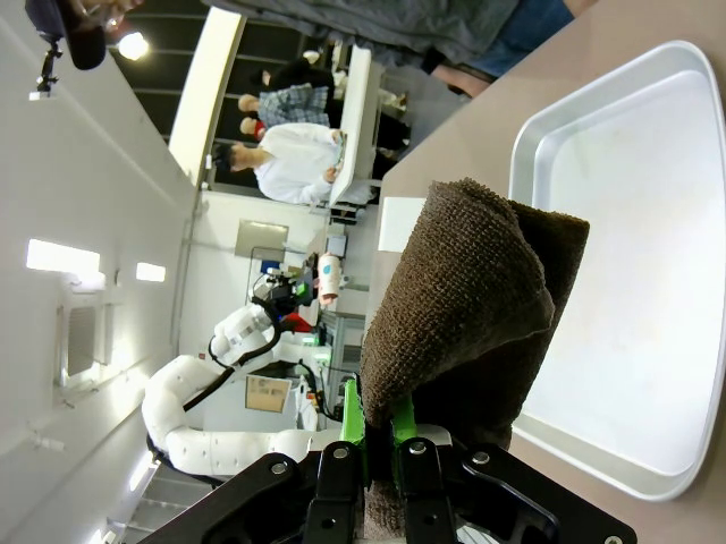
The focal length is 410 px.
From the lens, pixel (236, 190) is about 5.75 m away.
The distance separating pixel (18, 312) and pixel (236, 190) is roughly 4.24 m.
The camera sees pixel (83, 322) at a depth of 2.65 m.
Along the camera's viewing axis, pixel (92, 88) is 2.29 m out.
